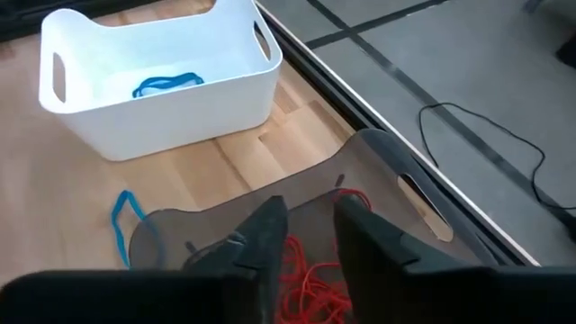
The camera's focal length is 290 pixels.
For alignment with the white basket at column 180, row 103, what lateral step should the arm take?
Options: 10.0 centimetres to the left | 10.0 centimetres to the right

10.0 centimetres to the left

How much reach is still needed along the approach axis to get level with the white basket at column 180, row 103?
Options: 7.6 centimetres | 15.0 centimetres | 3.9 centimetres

15.0 centimetres

